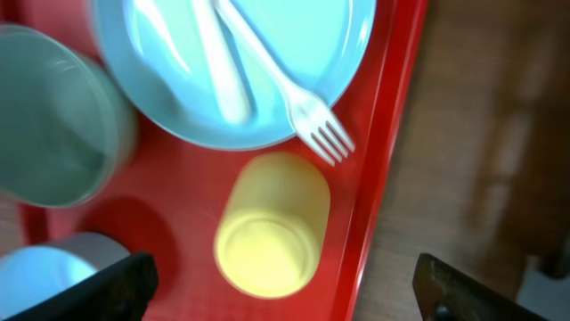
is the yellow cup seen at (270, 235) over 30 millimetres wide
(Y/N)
Y
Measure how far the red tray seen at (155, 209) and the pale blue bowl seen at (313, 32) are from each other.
~193 millimetres
